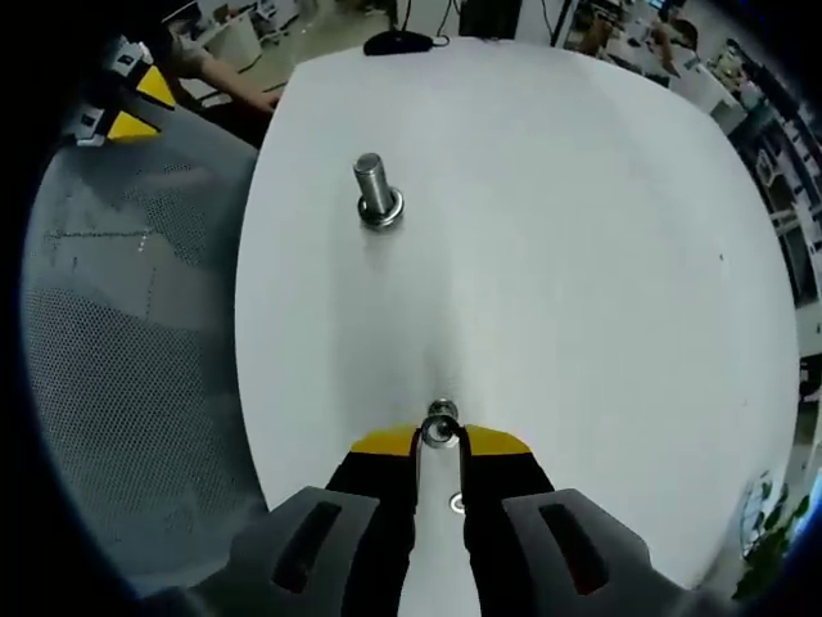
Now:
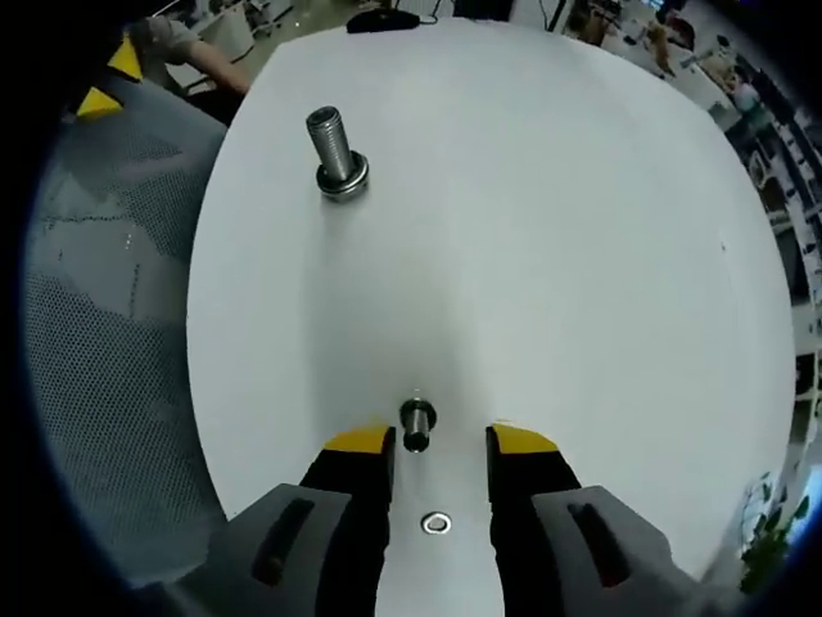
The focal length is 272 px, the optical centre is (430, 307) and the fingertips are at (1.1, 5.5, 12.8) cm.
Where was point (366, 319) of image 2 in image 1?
[401, 333]
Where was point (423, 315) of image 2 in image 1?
[447, 330]
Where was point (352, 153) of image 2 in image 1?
[389, 190]
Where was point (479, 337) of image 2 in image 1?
[492, 348]
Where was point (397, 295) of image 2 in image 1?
[428, 312]
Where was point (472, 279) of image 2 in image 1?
[488, 298]
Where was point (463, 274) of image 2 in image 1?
[481, 294]
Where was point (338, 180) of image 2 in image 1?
[377, 213]
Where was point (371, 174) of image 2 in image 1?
[406, 207]
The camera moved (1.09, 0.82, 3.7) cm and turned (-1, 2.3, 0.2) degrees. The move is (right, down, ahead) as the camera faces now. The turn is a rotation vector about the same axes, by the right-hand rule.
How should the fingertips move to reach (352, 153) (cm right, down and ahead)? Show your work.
In image 1: (389, 190)
Lens distortion: too large to triangulate
Depth ~ 16.2 cm
Right of the camera ~ -5.5 cm
Down from the camera ~ -10.8 cm
Offset = (right, down, depth) - fingertips = (-5.5, -10.8, 16.2) - (1.1, 5.5, 12.8) = (-6.6, -16.3, 3.4) cm
Between the fingers? no
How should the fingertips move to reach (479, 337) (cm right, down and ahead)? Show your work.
In image 1: (492, 348)
Lens distortion: small
Corrected for the turn = (492, 348) rotated by (1, -2.3, -0.2) degrees = (481, 343)
Parallax in y = 343 - 337 = 6 px, too small to triangulate
Depth ~ 16.2 cm
Right of the camera = (x - centre x) * depth / focal length = (479 - 430) * 16.2 / 272 = 2.9 cm
Down from the camera = (y - centre y) * depth / focal length = (337 - 307) * 16.2 / 272 = 1.8 cm
Offset = (right, down, depth) - fingertips = (2.9, 1.8, 16.2) - (1.1, 5.5, 12.8) = (1.8, -3.7, 3.4) cm
Between the fingers? no
